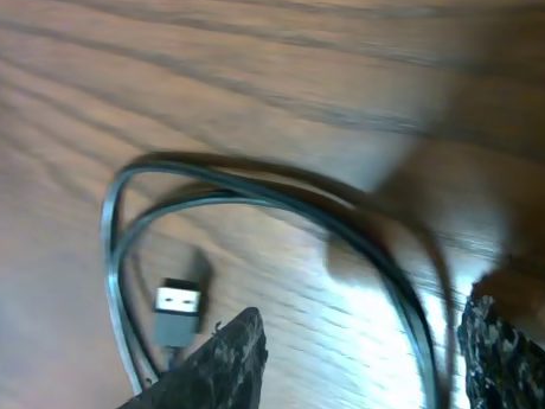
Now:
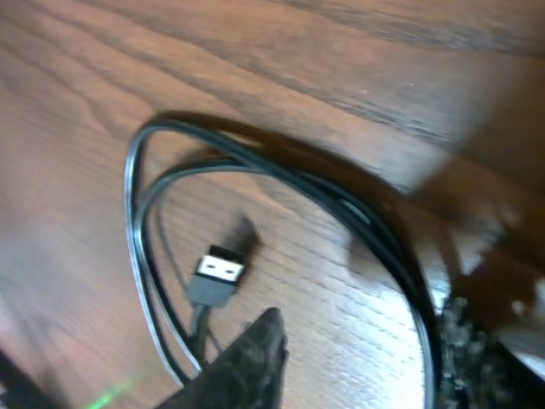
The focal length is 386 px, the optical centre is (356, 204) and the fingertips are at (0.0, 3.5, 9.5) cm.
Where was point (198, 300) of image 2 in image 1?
[166, 343]
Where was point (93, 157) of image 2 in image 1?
[53, 215]
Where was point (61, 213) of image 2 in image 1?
[18, 274]
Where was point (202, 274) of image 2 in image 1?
[161, 310]
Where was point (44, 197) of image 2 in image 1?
[0, 258]
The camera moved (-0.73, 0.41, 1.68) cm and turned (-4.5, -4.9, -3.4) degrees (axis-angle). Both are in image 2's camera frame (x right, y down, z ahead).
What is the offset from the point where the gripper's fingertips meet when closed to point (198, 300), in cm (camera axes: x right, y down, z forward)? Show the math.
Match in image 1: (166, 343)
Lens distortion: small
With the camera's turn undone = (166, 343) rotated by (4.5, 4.9, 3.4) degrees = (203, 295)
Disparity in x = 203 − 198 = 5 px, too small to triangulate
Depth by eye ≈ 13.6 cm
Right of the camera = (x − centre x) × depth / focal length = (198 − 356) × 13.6 / 386 = -5.6 cm
Down from the camera = (y − centre y) × depth / focal length = (300 − 204) × 13.6 / 386 = 3.4 cm
From the fingertips = (right, down, depth) − fingertips = (-5.6, 3.4, 13.6) − (0.0, 3.5, 9.5) = (-5.6, -0.1, 4.1) cm
Between the fingers? no
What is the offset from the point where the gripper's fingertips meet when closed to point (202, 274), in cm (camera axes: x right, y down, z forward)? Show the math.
Match in image 1: (161, 310)
Lens distortion: small
With the camera's turn undone = (161, 310) rotated by (4.5, 4.9, 3.4) degrees = (199, 265)
Disparity in y = 265 − 274 = -9 px, too small to triangulate
Depth by eye ≈ 12.9 cm
Right of the camera = (x − centre x) × depth / focal length = (202 − 356) × 12.9 / 386 = -5.1 cm
Down from the camera = (y − centre y) × depth / focal length = (274 − 204) × 12.9 / 386 = 2.3 cm
From the fingertips = (right, down, depth) − fingertips = (-5.1, 2.3, 12.9) − (0.0, 3.5, 9.5) = (-5.1, -1.2, 3.4) cm
Between the fingers? no
